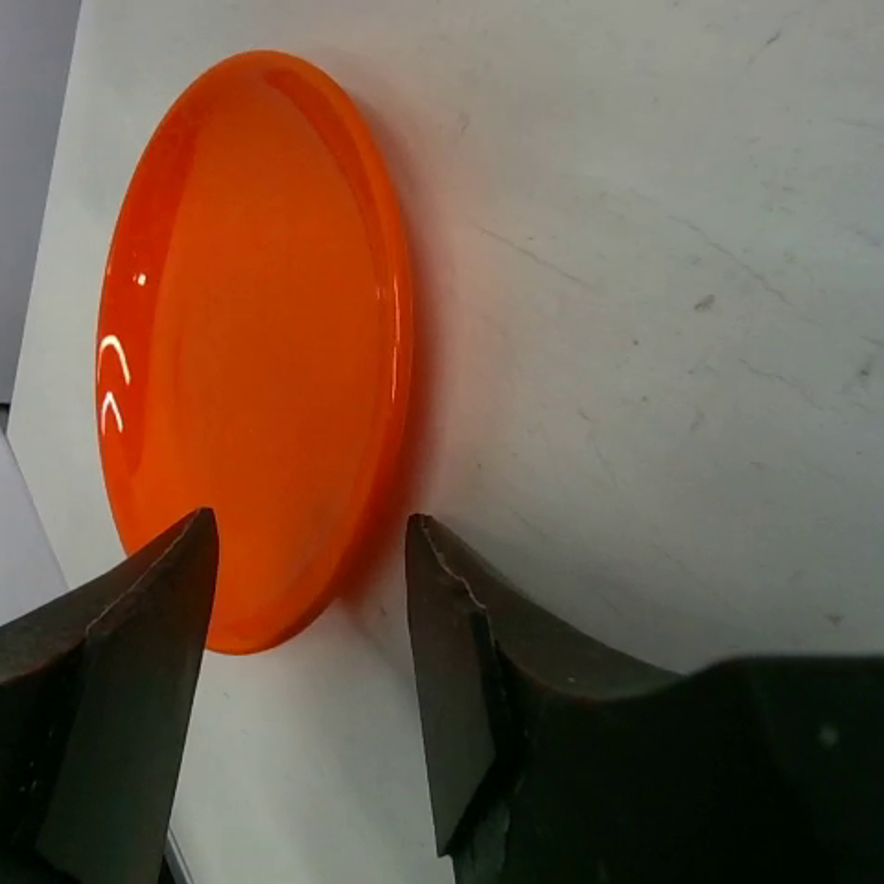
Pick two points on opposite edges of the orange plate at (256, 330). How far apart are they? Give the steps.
Physical span ≈ 14.5 cm
Edge pixels: (254, 52), (254, 651)
Span in the image = 651 - 52 = 599 px
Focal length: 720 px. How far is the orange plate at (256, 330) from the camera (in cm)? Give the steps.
Depth = focal length · physical span / span in the image = 720 · 14.5 / 599 = 17.4 cm
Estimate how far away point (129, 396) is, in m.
0.24
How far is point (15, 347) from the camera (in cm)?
43.6
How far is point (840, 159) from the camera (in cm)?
9.2
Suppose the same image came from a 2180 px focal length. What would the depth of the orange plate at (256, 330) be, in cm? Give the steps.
Depth = focal length · physical span / span in the image = 2180 · 14.5 / 599 = 52.8 cm
